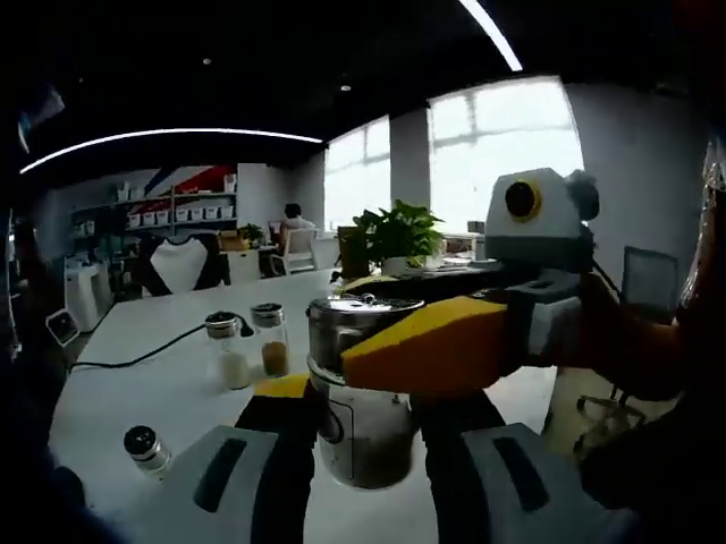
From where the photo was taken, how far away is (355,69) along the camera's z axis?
2039 millimetres

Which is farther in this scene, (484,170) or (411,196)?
(411,196)

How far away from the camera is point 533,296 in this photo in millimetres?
70

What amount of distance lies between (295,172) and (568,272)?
5.785 metres

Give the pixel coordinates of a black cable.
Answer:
[125,365]

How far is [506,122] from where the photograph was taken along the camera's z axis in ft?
6.043

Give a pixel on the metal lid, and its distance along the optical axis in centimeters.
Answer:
(346,323), 7.2 centimeters

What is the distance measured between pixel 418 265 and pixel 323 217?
3.786m

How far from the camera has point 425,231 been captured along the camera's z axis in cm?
95.8

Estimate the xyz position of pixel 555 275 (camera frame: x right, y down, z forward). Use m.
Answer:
(0.096, 0.003, 0.097)

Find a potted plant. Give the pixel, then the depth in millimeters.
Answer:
(397, 236), 941 millimeters

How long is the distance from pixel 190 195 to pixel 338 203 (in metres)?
3.132

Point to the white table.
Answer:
(148, 374)

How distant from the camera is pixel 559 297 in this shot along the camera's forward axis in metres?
0.069

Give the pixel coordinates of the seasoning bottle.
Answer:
(273,350)

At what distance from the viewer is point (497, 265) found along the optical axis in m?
0.143

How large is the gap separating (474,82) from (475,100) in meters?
0.237

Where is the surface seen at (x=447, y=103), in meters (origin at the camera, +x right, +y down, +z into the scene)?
(0.937, -2.034, 2.280)

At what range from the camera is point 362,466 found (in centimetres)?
7.4

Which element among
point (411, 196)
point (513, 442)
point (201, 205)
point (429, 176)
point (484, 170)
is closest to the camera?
point (513, 442)

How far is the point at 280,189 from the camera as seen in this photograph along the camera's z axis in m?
5.023

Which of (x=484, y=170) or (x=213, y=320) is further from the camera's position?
(x=484, y=170)
